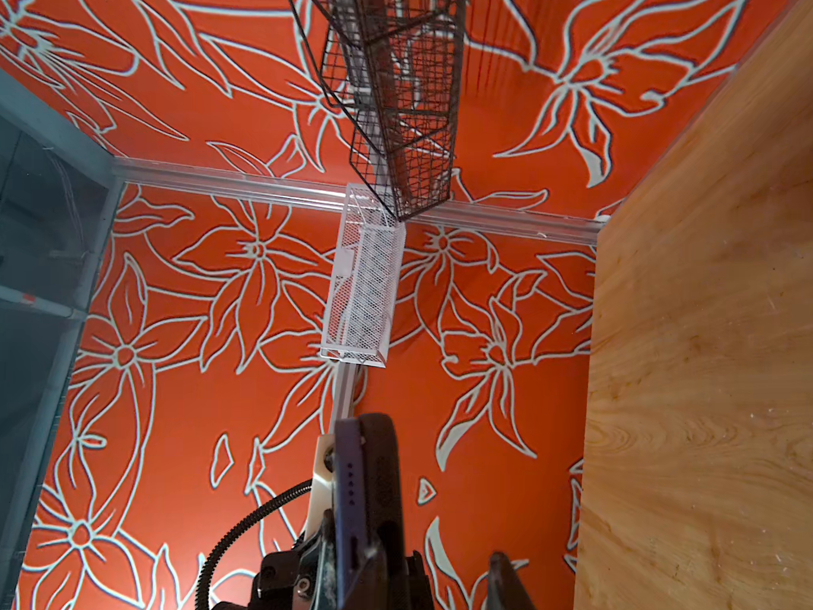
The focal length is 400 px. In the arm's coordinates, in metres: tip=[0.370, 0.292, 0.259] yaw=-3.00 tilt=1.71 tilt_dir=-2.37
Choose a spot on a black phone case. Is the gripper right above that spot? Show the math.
Black phone case: pixel (383, 468)
Going straight down, the gripper lands: right of the picture
Error right in the picture ≈ 0.021 m, ignoring height (the point only appears left of the landing spot because of the viewpoint)
Error up in the picture ≈ 0.009 m
Picture right, in the arm's axes = (cos(yaw), sin(yaw)) = (cos(-3.00), sin(-3.00)) = (-0.990, -0.141)
Picture up, in the arm's axes = (-sin(yaw), cos(yaw)) = (0.141, -0.990)
Move = error right × picture right + error up × picture up = 0.021 × (-0.990, -0.141) + 0.009 × (0.141, -0.990) = (-0.020, -0.012) m
Goal = tip + move = (0.370, 0.292) + (-0.020, -0.012) = (0.350, 0.280) m
Distance to move = √((-0.020)² + (-0.012)²) = 0.023 m
Lined up (within 0.02 m)? 0.023 ≥ 0.02, so no
